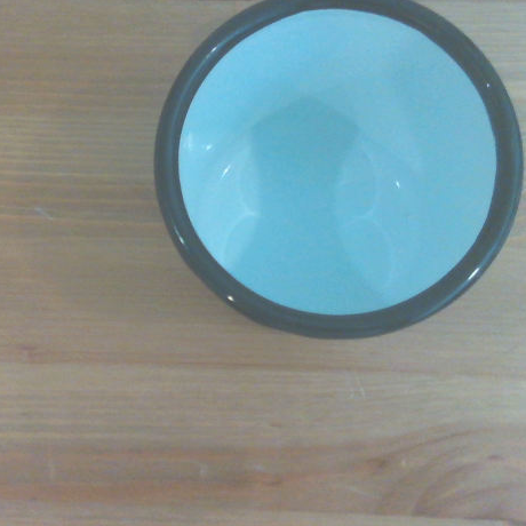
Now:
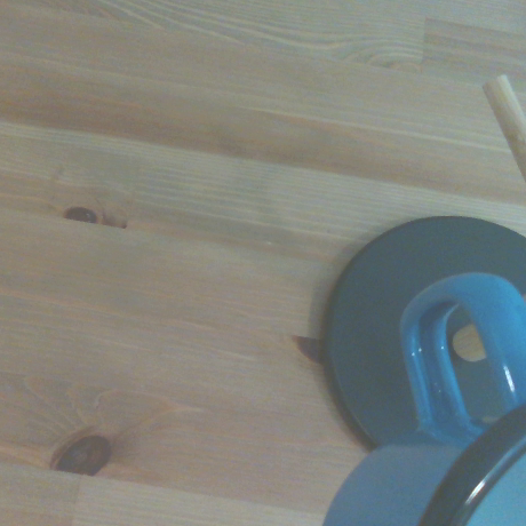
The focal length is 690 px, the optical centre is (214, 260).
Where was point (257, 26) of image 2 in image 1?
out of view
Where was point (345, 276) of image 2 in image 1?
out of view
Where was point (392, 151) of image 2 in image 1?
out of view
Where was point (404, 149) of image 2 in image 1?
out of view
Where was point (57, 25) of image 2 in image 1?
out of view
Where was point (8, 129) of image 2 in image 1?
out of view
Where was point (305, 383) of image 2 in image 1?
out of view
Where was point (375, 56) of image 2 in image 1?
out of view
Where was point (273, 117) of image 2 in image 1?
out of view
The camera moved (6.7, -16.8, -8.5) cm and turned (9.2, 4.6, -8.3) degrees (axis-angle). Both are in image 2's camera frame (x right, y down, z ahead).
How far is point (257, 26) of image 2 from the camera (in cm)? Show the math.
Same point in image 1: out of view, so can't triangulate
Estimated depth: about 45.3 cm
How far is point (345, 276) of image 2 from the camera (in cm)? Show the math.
Same point in image 1: out of view, so can't triangulate
Estimated depth: about 39.0 cm
